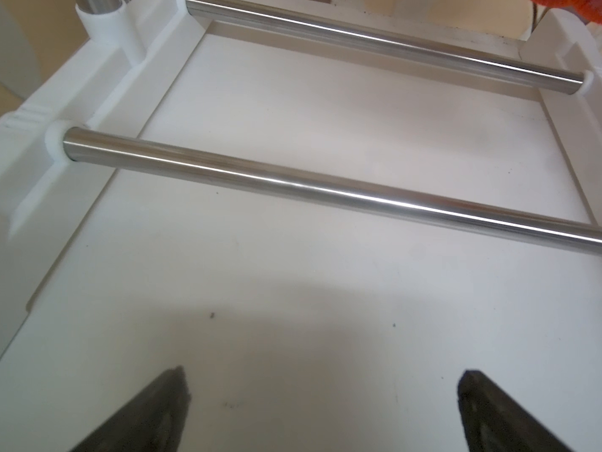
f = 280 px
Using the gripper's own axes, the move from the fingertips to the steel bar at (244, 13) is sixty-two millimetres left, one hundred twenty-six millimetres up and two hundred five millimetres forward.
